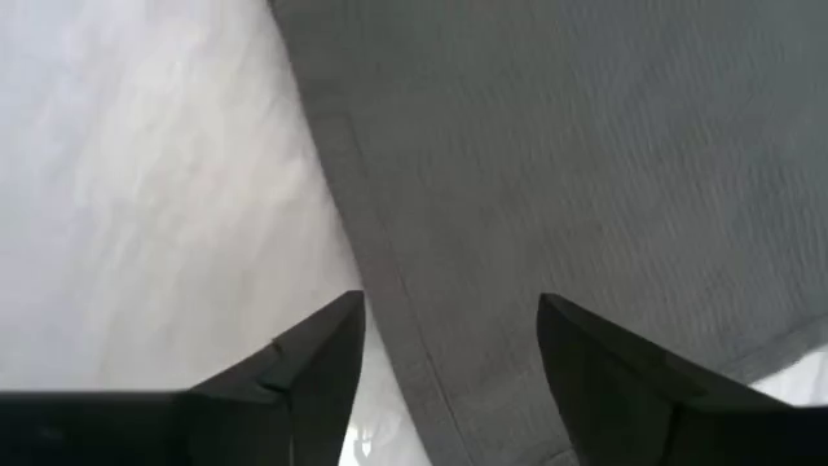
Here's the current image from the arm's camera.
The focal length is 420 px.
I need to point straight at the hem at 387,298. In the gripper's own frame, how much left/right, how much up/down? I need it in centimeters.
2.1 centimeters to the left, 2.1 centimeters down
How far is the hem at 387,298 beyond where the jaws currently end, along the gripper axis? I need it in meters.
approx. 0.041 meters
